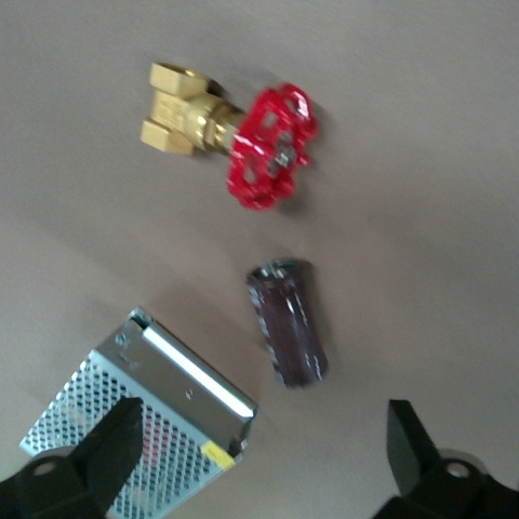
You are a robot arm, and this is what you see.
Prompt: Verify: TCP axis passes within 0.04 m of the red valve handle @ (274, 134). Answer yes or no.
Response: No.

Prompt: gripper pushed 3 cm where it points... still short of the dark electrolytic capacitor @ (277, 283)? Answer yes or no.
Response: Yes.

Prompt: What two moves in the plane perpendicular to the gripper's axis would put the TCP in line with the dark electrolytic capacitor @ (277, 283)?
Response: Right: 0.004 m, then up: 0.049 m.

